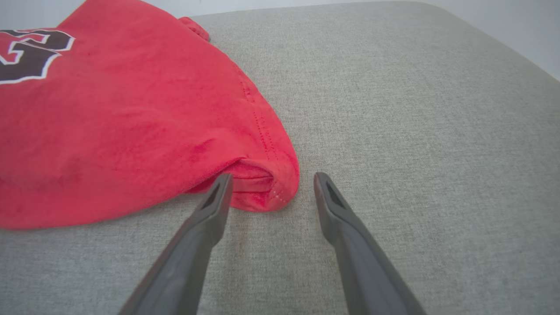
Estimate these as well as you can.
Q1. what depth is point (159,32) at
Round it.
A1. 18 cm

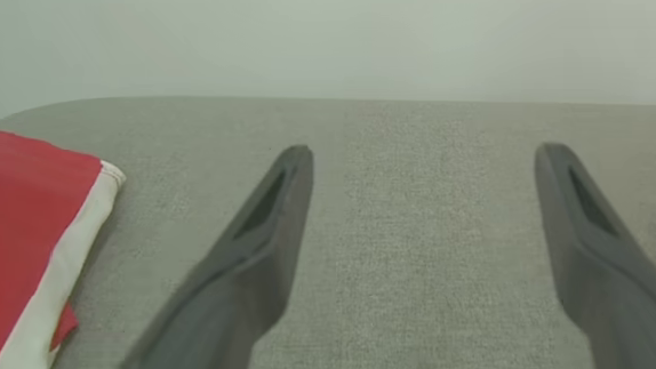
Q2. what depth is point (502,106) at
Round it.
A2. 44 cm

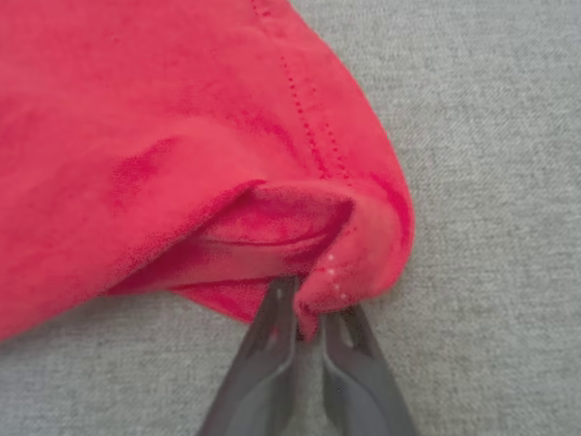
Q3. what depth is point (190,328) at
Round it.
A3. 10 cm

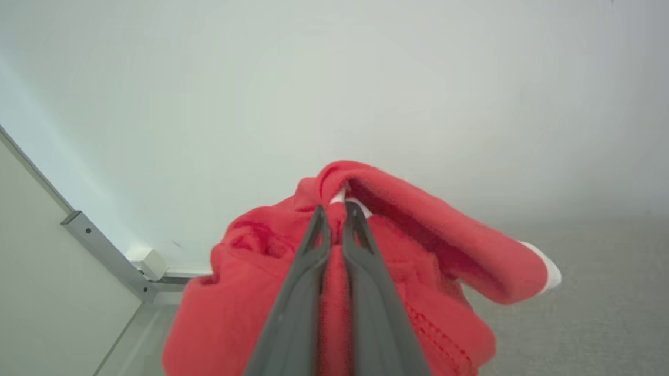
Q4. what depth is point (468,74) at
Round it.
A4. 41 cm

